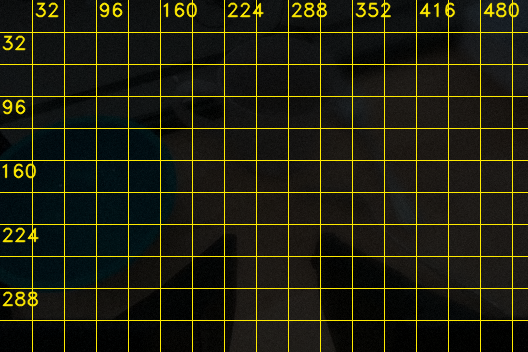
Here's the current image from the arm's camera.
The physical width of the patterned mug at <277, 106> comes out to 0.105 m.
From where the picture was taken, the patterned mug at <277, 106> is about 0.361 m away.
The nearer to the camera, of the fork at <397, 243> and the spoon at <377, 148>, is the fork.
